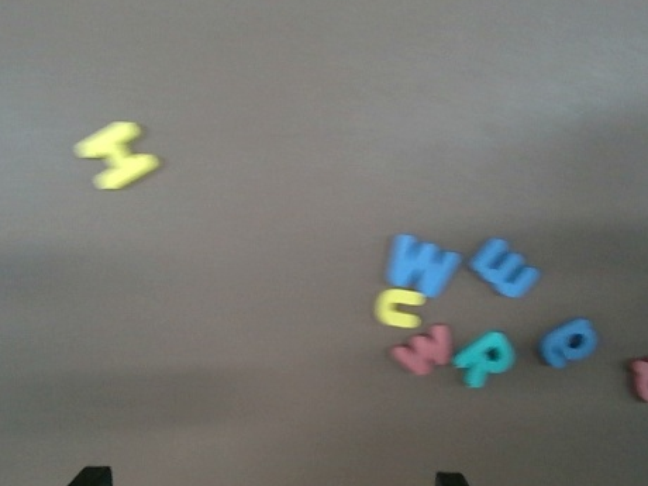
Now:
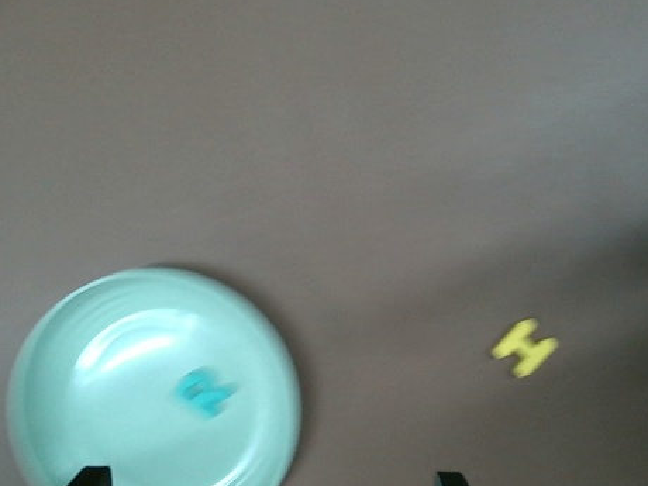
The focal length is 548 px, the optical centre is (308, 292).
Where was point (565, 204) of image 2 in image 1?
[220, 1]
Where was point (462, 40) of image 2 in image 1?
out of view
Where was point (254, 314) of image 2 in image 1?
out of view
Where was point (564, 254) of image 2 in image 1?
[201, 62]
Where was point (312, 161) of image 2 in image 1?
out of view
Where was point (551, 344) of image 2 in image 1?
[149, 162]
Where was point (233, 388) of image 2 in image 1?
out of view
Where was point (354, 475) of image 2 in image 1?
out of view
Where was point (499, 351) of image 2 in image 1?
[86, 150]
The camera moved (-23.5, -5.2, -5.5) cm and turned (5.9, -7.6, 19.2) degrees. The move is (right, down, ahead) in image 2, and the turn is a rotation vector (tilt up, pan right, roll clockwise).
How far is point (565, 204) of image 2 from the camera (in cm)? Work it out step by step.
Same point in image 1: (220, 1)
Lens distortion: small
Corrected for the turn = (220, 1) rotated by (-5.9, 7.6, -19.2) degrees = (219, 104)
Disparity in x = 219 − 565 = -346 px
Pixels from centre = 219 − 308 = -89 px
Depth = (focal length × move right − pixels from centre × move ahead) / disparity = (548 × (-23.5) − (-89) × (-5.5)) / (-346) = (-12878 − 489.5) / (-346) = -13367.5 / (-346) = 38.6 cm
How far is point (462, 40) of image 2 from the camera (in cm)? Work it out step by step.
Same point in image 1: out of view, so can't triangulate
Depth by eye ≈ 37.7 cm
